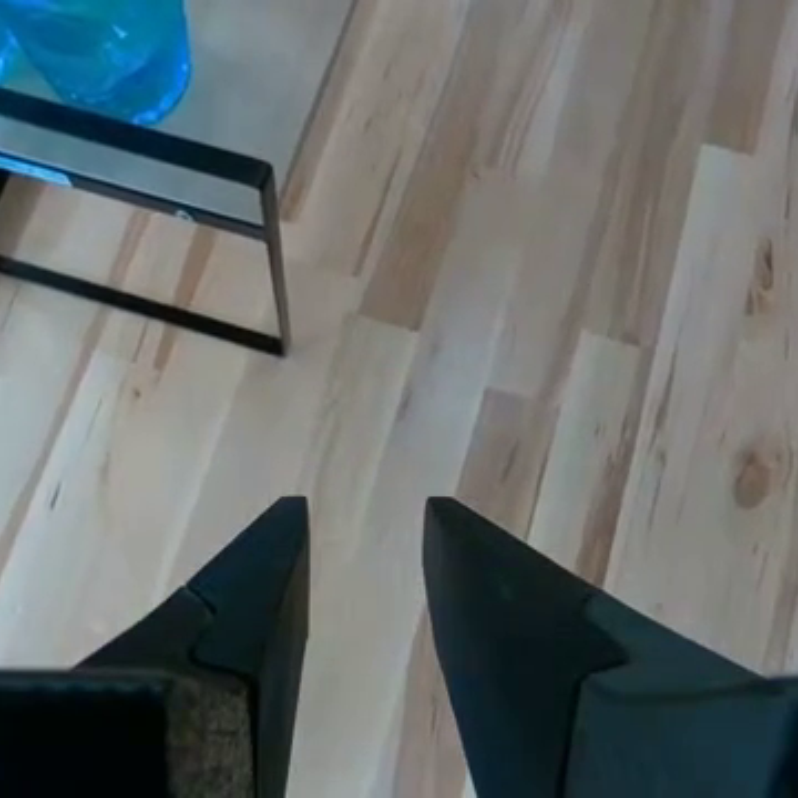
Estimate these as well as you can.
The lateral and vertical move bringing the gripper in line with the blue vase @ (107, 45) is 8 centimeters left and 9 centimeters up.
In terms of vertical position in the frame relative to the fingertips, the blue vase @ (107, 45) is further up.
